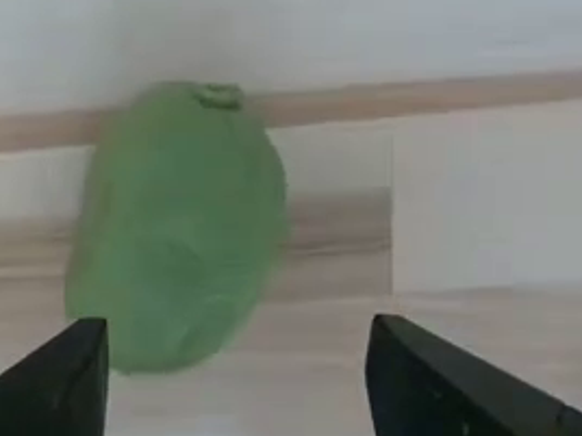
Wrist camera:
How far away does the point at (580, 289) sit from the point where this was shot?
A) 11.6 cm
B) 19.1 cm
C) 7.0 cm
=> B
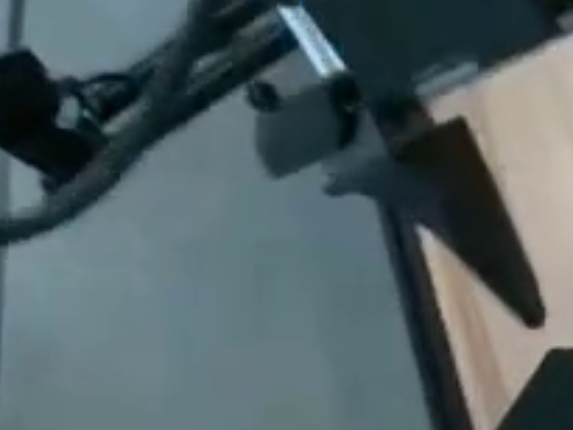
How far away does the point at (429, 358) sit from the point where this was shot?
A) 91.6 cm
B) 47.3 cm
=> B
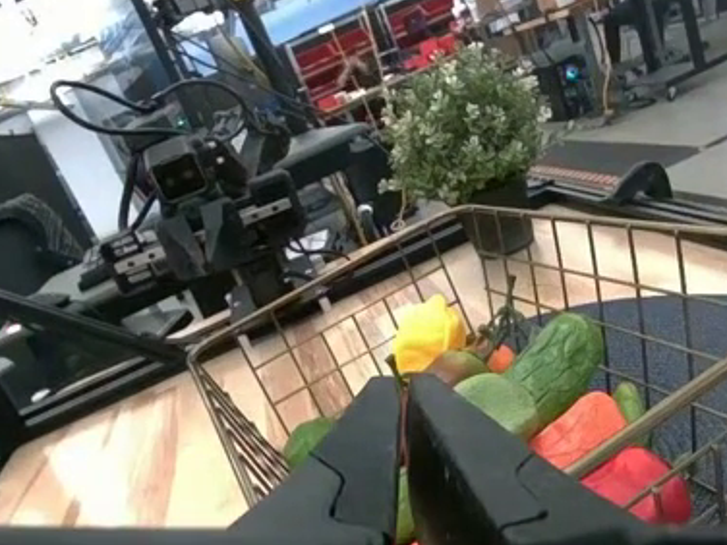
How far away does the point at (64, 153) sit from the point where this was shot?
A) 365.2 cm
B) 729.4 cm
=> A
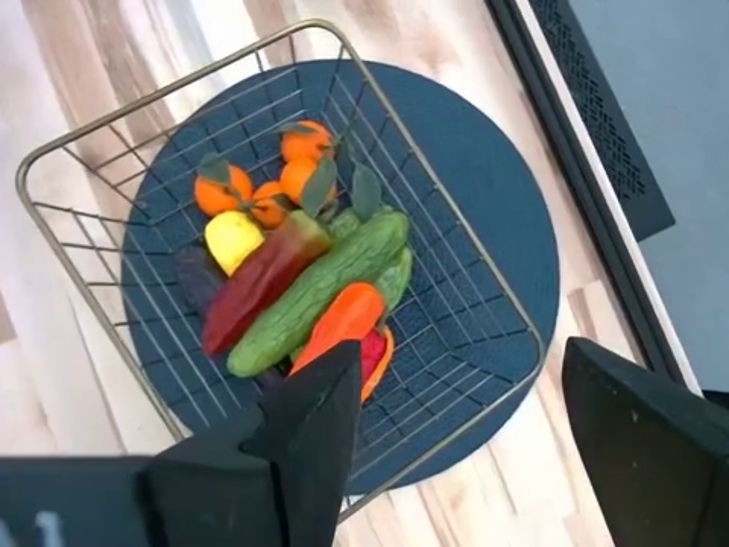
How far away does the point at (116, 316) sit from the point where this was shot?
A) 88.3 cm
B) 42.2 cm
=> B
